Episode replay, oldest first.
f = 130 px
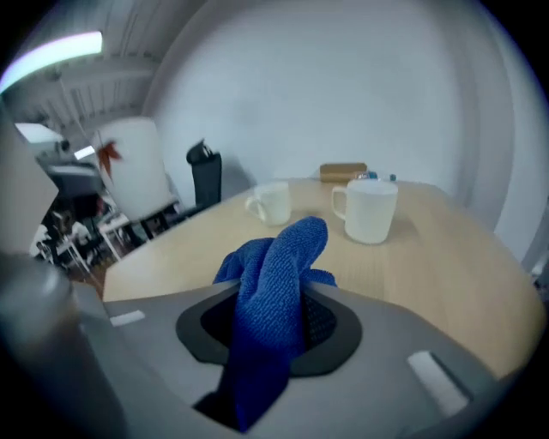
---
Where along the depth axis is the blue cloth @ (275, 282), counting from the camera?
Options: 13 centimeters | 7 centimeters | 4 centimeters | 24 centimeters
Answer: 7 centimeters
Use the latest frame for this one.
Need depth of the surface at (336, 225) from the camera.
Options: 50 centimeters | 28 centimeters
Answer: 28 centimeters
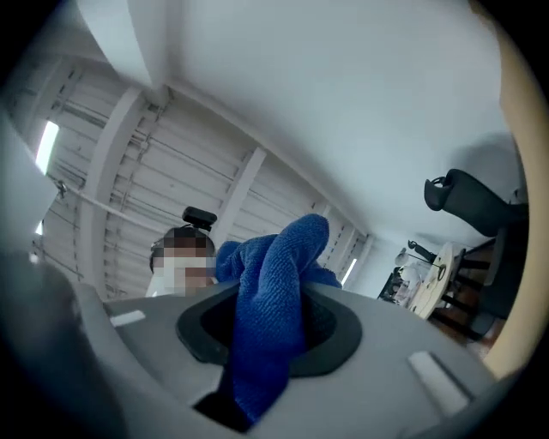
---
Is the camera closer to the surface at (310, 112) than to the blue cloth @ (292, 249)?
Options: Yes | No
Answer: No
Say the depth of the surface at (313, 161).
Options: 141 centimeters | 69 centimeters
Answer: 141 centimeters
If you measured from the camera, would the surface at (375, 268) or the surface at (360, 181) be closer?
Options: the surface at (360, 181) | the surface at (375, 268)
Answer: the surface at (360, 181)
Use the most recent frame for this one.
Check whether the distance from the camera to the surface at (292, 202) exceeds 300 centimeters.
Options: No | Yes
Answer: No
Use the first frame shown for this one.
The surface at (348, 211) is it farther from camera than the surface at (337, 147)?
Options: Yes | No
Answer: No
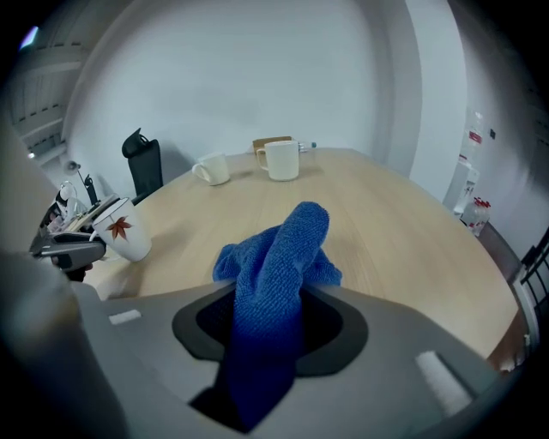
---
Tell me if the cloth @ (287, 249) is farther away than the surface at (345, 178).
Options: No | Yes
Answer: No
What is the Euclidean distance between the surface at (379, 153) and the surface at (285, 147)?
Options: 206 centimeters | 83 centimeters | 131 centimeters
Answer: 83 centimeters
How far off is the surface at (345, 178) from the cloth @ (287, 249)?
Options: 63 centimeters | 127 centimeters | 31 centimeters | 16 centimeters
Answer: 31 centimeters
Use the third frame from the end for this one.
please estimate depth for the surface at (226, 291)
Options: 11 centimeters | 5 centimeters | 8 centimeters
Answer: 8 centimeters
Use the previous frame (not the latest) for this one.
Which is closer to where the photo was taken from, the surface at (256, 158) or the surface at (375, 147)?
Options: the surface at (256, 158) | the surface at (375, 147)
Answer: the surface at (375, 147)
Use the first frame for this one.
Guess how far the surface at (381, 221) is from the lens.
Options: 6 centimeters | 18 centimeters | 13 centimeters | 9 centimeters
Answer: 18 centimeters
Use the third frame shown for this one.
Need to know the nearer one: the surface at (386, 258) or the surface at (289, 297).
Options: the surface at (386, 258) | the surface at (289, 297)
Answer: the surface at (289, 297)
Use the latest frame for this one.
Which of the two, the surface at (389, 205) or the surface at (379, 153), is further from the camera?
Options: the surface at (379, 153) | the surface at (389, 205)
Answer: the surface at (379, 153)
